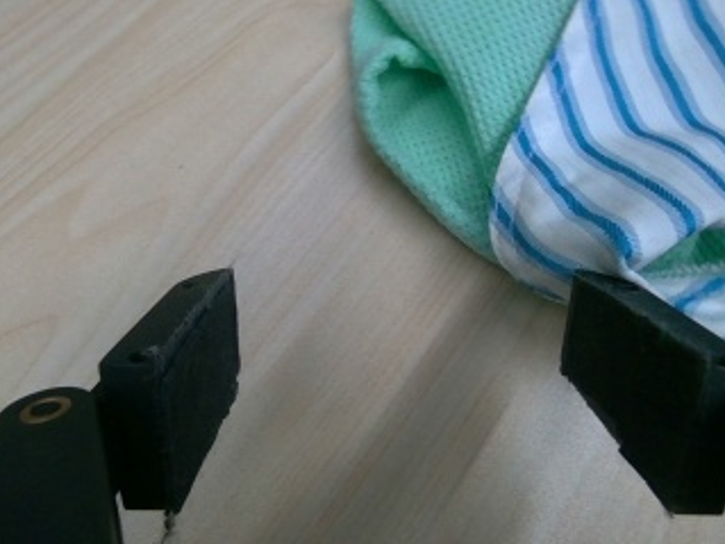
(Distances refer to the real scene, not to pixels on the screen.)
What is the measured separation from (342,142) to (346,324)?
0.055 m

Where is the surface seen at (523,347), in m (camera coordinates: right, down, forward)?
(0.042, 0.020, 0.129)

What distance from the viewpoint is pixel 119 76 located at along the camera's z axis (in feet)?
0.499

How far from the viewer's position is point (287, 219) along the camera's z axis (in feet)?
0.453

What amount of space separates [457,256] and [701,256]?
2.21 inches

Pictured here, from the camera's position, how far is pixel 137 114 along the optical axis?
14.8cm

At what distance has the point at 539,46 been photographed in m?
0.144

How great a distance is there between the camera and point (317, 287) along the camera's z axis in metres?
0.132

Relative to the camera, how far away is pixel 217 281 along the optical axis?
0.092 meters

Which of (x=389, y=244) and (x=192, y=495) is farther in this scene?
(x=389, y=244)

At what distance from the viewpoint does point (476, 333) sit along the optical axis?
129mm

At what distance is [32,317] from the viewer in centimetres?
12.7

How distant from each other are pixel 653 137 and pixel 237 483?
13.3cm

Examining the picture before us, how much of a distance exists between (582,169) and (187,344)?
0.302ft

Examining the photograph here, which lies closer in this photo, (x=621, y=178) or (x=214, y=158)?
(x=621, y=178)

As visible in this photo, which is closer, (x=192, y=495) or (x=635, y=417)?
(x=635, y=417)

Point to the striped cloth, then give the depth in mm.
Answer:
[673,135], 125 mm

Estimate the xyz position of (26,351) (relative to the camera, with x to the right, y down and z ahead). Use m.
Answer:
(-0.086, 0.020, 0.125)
